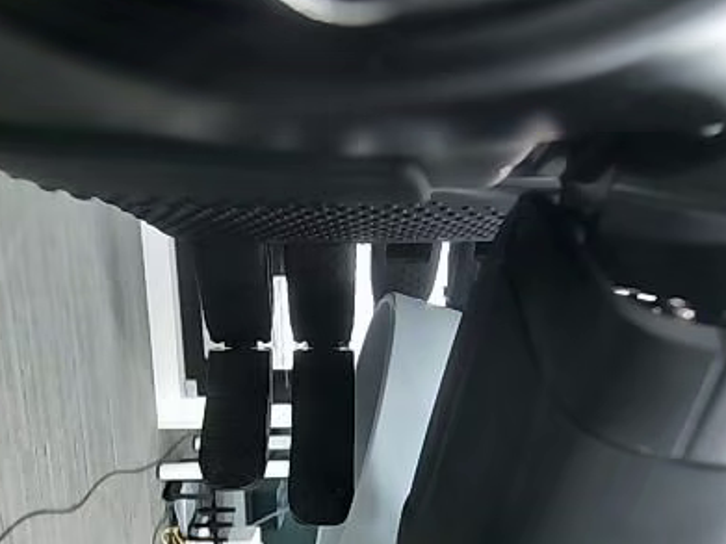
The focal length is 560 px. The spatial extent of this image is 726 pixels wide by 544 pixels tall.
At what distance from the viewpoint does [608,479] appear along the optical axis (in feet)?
0.193

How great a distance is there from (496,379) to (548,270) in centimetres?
1.5

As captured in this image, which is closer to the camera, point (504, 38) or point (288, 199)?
point (504, 38)

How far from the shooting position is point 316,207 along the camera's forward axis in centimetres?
7.6

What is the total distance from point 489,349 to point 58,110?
0.053 meters

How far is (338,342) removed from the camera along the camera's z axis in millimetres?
139

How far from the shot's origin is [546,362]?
0.200 feet

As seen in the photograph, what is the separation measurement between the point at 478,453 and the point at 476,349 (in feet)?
0.045

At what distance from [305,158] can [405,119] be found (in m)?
0.012

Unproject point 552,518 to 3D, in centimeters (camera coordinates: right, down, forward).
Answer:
(2.2, 2.9, 6.2)

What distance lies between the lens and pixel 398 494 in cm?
11.8

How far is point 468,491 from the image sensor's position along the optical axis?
0.234ft

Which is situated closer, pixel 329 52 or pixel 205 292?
pixel 329 52

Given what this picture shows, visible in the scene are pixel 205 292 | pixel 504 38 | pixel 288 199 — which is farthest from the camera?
pixel 205 292

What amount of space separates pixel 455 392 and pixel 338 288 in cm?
6.1

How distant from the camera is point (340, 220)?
0.085 meters

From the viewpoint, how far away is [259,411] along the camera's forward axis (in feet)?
0.452

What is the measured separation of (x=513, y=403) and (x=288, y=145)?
0.127 feet

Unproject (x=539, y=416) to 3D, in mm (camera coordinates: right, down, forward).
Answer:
(20, 17, 62)

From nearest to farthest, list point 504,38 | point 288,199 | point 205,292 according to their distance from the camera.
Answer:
1. point 504,38
2. point 288,199
3. point 205,292

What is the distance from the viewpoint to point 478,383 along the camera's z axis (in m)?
0.071

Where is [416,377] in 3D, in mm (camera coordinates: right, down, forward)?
(12, 24, 126)
